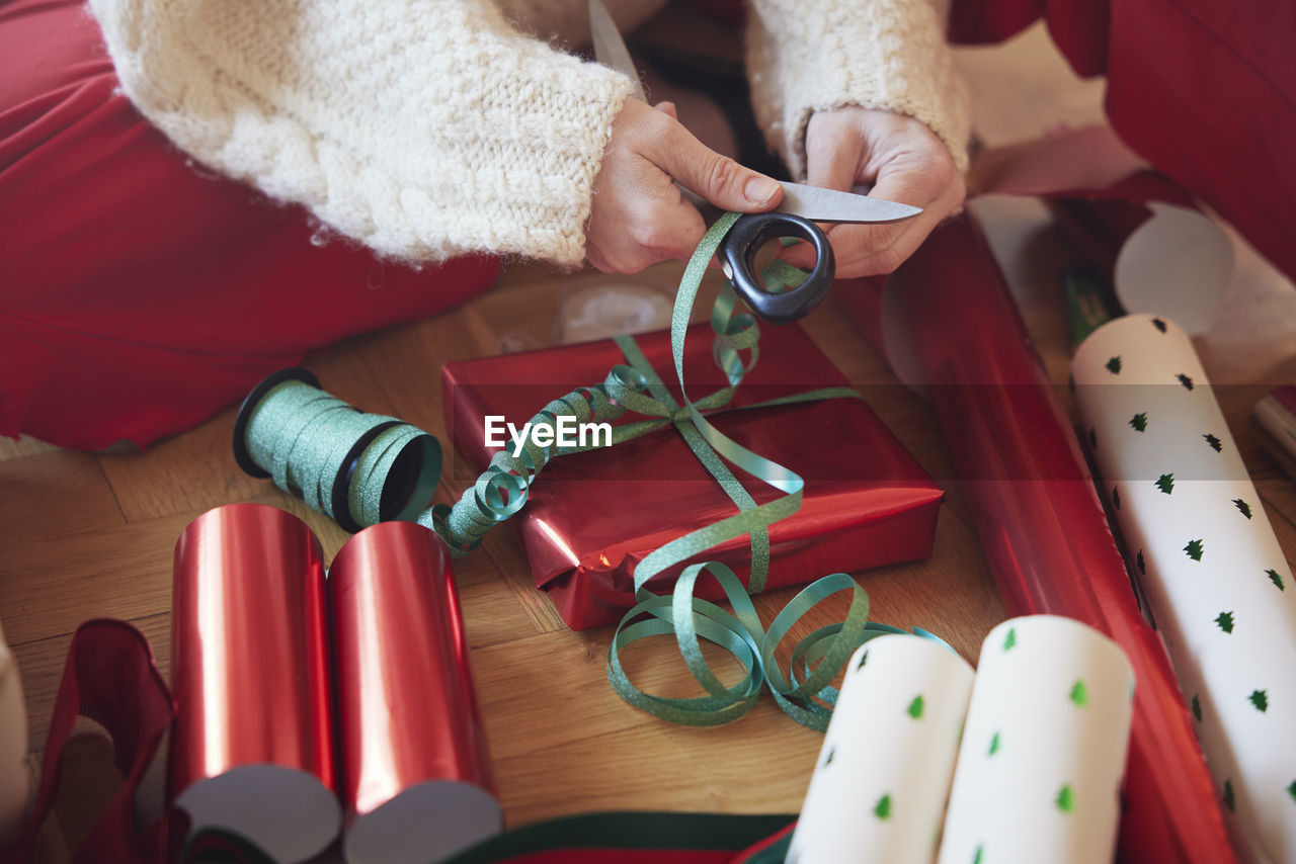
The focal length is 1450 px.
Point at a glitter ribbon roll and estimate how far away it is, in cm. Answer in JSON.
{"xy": [334, 452], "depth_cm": 67.5}
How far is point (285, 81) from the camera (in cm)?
70.1
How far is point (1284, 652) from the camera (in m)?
0.594
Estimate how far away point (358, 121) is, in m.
0.694
